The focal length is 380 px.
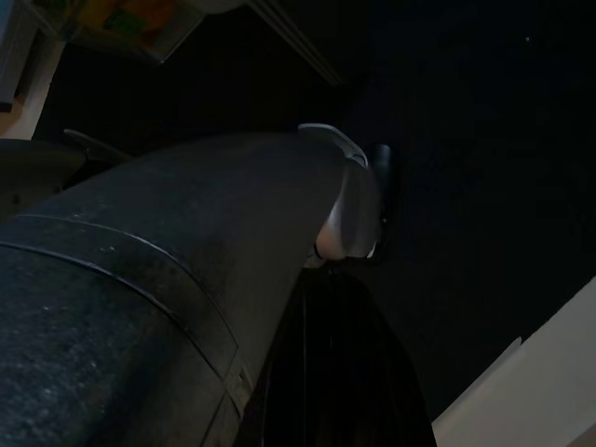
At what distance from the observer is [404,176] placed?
2.212ft

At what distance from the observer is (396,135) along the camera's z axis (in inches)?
26.21

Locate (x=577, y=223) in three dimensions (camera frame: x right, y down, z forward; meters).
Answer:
(0.426, 0.006, 0.610)

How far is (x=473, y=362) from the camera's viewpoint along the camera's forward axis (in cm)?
71.6

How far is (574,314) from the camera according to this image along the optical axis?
655mm

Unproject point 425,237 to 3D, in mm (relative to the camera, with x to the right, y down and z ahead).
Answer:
(219, 33, 683)

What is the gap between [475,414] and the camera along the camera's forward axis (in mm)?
734

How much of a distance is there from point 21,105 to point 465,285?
1.034 m

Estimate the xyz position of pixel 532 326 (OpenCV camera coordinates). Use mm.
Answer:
(391, 179, 666)

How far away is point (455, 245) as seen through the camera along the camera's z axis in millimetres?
670

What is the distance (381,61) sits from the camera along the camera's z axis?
0.650 metres

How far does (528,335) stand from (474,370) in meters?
0.117

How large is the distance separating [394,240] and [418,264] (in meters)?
0.059

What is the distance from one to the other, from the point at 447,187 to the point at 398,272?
0.561ft

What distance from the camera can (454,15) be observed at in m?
0.607

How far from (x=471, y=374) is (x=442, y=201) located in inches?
12.87

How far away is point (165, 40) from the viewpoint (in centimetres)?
44.4
